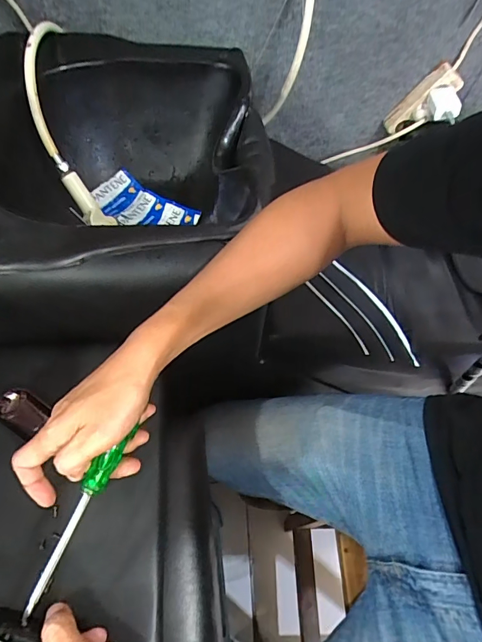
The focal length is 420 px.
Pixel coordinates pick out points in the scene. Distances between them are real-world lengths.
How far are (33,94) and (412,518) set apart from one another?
76.9 centimetres

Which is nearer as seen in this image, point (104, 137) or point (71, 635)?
point (71, 635)

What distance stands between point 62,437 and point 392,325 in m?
0.550

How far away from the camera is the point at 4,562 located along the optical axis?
406mm

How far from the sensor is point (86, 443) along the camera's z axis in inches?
13.10

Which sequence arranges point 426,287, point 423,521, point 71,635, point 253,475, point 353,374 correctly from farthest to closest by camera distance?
1. point 426,287
2. point 353,374
3. point 253,475
4. point 423,521
5. point 71,635

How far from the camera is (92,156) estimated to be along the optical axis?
2.425 feet

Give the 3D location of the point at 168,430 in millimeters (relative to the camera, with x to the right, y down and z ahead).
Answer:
(-82, 124, 479)

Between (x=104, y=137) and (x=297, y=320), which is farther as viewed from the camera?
(x=104, y=137)

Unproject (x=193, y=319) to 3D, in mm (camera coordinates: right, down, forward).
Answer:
(-43, -1, 382)

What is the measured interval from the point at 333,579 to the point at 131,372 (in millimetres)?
895

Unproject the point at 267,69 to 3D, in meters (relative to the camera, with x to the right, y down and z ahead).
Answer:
(0.051, -0.482, 0.815)

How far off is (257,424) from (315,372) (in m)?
0.130

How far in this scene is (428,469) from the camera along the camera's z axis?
495 mm

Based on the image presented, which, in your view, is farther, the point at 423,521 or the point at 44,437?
the point at 423,521

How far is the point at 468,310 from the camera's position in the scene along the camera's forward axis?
82.4cm

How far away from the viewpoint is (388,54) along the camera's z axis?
2.643 feet

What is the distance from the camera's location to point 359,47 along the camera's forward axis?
0.794 m

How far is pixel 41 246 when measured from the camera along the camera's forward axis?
1.523ft

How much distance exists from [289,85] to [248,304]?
540mm

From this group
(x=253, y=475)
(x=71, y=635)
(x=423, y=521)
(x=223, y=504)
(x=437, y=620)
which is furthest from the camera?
(x=223, y=504)

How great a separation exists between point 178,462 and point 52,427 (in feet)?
0.590

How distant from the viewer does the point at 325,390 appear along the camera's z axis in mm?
727
